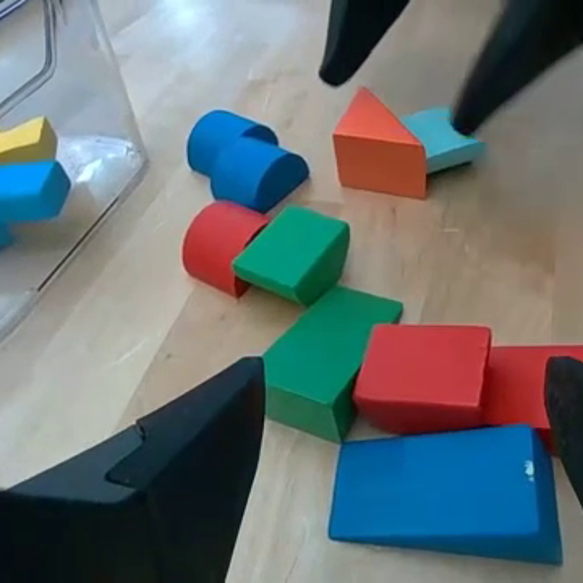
Q1. After mirroring the image left-to-right, would the blue block seen at <447, 493> sit to the right or left of the green block seen at <313, 358>?
A1. left

Q2. If the blue block seen at <447, 493> is the target, which direction of camera turn would correct the aim, left or right?
A2. right

